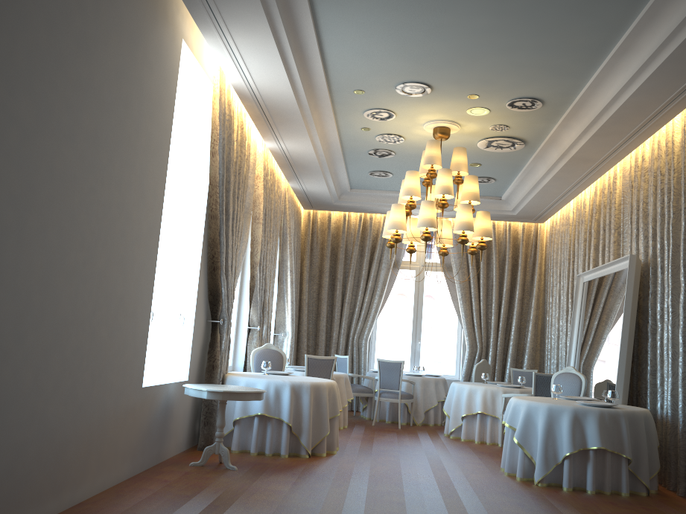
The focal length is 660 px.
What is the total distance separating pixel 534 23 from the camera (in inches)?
239

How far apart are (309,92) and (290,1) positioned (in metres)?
2.02

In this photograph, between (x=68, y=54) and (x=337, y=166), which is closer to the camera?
(x=68, y=54)

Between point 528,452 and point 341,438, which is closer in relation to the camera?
point 528,452

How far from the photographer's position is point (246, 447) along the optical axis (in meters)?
7.46

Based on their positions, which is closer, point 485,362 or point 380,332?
point 485,362

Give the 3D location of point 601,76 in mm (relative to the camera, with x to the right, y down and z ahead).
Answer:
(2715, -1902, 6949)

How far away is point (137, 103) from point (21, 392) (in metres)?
2.50

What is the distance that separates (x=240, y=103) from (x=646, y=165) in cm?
526

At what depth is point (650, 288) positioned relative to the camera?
26.3ft

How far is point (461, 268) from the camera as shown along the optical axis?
13464 millimetres

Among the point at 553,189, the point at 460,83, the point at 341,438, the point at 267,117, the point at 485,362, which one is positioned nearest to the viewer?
the point at 460,83

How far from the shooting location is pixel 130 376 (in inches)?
219

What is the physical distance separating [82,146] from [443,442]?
692 cm

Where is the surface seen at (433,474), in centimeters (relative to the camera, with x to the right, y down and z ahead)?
(95, 229, 699)

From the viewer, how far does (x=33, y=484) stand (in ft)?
13.5

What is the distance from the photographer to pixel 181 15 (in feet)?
20.4

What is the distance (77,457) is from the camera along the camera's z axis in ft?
15.3

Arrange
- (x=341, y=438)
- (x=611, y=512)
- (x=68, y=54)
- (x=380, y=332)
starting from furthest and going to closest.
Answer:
(x=380, y=332)
(x=341, y=438)
(x=611, y=512)
(x=68, y=54)

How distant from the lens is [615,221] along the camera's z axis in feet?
31.0

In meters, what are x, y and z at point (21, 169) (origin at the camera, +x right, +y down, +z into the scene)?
(-1.83, -0.50, 3.74)

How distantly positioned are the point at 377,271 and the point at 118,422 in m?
8.68

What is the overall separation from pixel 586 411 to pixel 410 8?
434 cm
